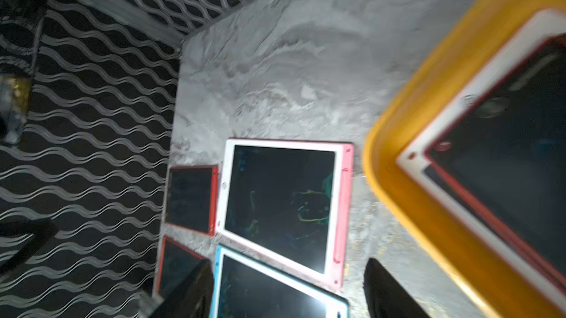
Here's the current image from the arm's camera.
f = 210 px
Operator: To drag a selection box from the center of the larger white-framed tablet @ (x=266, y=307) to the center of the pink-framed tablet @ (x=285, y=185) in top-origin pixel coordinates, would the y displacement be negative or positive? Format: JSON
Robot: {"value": "negative"}
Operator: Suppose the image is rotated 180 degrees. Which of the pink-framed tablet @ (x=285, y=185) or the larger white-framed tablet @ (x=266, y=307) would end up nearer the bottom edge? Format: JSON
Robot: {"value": "the pink-framed tablet"}
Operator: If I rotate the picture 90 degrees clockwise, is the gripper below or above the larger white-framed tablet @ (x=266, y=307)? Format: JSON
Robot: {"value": "below"}
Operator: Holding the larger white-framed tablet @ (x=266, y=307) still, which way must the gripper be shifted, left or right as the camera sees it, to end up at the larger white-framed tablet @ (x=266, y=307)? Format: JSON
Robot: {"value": "left"}
